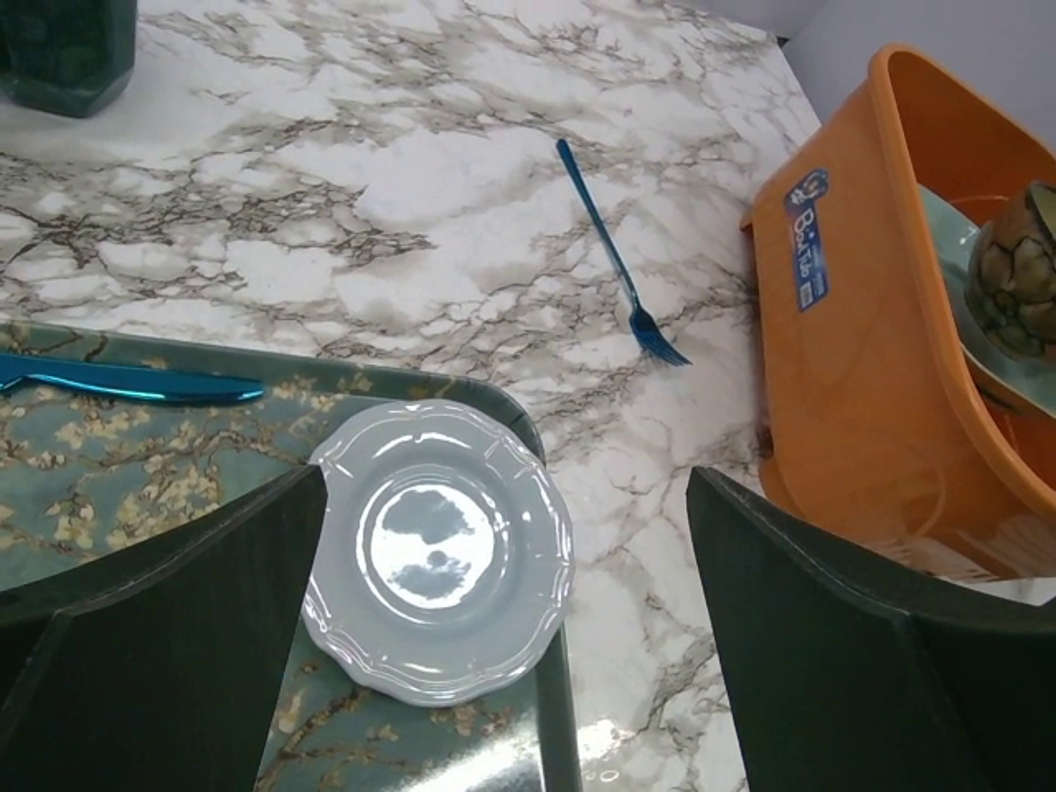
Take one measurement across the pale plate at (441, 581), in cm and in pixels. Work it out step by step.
Physical size ≈ 14.8 cm
Edges: (430, 706), (450, 403)
Apparent size = √((450 - 430)² + (706 - 403)²) = 304 px
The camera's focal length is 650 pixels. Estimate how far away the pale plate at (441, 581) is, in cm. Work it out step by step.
Depth = focal length × physical size / apparent size = 650 × 14.8 / 304 = 31.6 cm
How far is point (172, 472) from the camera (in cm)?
29.0
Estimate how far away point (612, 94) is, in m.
0.585
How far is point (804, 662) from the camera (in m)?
0.088
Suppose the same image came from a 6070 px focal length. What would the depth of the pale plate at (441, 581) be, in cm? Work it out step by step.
Depth = focal length × physical size / apparent size = 6070 × 14.8 / 304 = 295.5 cm
